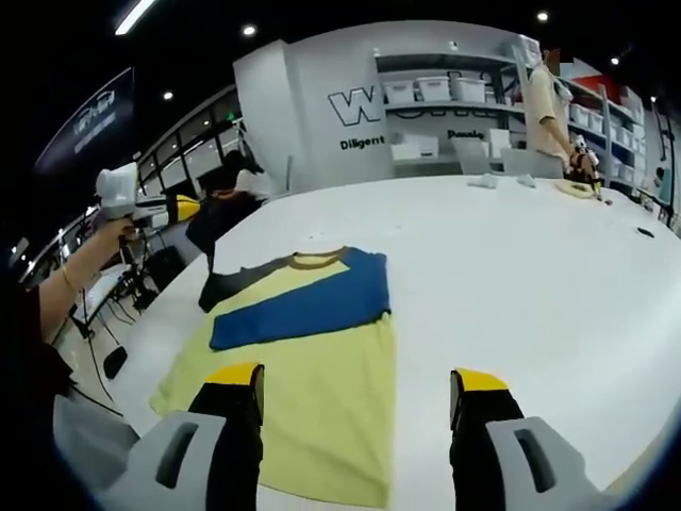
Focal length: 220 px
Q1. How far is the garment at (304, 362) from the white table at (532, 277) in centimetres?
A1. 38.2 centimetres.

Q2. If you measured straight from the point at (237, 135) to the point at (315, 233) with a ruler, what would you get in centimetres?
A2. 242.0 centimetres.

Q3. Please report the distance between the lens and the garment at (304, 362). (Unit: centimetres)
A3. 26.0 centimetres.

